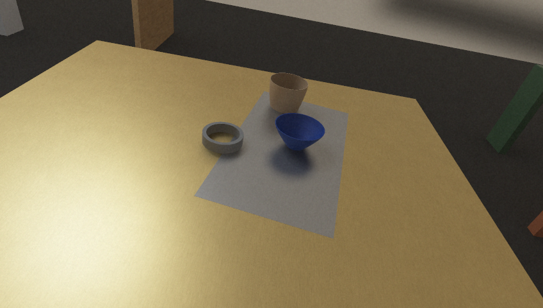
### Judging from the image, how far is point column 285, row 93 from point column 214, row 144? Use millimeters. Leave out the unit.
264

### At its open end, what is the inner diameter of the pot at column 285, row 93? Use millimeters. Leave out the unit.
104

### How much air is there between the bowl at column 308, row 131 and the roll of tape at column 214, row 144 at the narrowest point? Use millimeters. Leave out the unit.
76

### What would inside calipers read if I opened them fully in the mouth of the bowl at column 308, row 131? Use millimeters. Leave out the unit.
114

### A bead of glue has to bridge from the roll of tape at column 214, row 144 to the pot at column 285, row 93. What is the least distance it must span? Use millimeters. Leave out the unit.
168

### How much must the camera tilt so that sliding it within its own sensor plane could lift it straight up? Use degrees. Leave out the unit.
36

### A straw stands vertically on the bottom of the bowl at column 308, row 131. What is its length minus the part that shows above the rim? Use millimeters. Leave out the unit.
51

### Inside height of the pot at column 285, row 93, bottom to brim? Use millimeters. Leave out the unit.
71

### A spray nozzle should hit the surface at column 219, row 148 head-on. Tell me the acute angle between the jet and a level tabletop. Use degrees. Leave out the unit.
0

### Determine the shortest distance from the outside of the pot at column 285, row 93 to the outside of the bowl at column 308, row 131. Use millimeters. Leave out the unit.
81

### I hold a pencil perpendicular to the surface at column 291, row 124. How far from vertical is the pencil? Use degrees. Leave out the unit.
56

